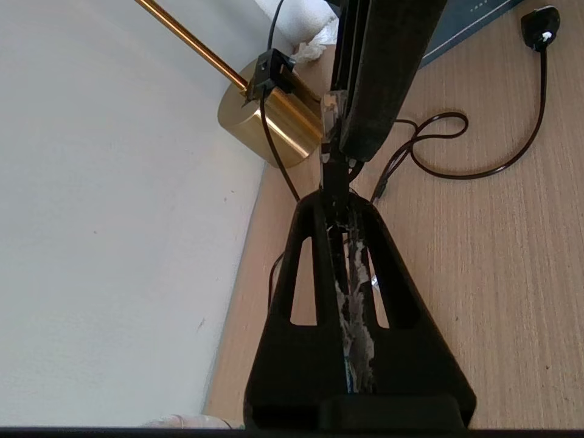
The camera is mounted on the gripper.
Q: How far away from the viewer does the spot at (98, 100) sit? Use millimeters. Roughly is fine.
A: 435
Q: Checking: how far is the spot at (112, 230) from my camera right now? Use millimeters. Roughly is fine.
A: 420
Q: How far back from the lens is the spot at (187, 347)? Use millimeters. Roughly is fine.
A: 456
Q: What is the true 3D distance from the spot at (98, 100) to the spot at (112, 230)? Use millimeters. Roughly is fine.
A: 144
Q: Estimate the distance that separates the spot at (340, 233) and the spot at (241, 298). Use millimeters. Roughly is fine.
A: 400
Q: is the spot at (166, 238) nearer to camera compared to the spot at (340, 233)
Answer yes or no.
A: No.
